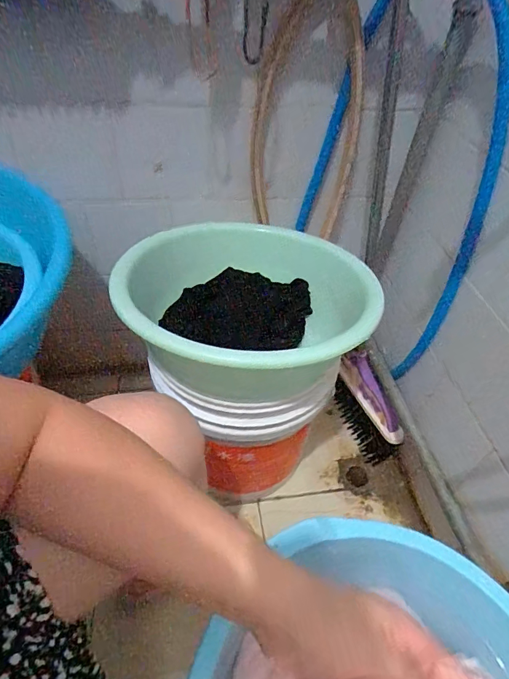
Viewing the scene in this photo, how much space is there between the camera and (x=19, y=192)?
518 mm

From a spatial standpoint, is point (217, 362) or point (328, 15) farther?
point (328, 15)

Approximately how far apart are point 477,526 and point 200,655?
18.22 inches

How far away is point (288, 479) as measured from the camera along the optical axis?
2.760 feet

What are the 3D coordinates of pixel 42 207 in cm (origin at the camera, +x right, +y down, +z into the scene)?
(-27.9, -17.3, 53.3)

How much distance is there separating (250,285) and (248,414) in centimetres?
19.3

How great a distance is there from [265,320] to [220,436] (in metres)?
0.193

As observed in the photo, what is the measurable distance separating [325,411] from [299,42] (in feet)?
2.266

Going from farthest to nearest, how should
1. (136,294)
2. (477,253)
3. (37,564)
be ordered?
(136,294), (477,253), (37,564)

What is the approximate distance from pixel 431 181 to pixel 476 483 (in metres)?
0.500

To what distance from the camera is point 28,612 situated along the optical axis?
321 millimetres

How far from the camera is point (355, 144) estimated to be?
66.4cm

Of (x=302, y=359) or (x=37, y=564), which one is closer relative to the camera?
(x=37, y=564)

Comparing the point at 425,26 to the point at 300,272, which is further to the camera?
the point at 300,272

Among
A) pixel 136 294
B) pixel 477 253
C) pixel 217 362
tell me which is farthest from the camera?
pixel 136 294

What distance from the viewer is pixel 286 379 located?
0.515 m

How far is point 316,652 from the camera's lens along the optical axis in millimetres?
225

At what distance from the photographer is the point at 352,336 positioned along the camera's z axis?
46.4cm

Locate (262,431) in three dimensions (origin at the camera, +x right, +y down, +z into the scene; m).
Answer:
(0.012, 0.129, 0.569)

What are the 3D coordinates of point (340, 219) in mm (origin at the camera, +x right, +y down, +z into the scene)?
(159, -222, 752)

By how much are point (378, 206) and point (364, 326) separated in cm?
35.6

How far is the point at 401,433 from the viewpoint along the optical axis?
2.683 feet

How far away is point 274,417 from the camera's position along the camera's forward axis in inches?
21.85
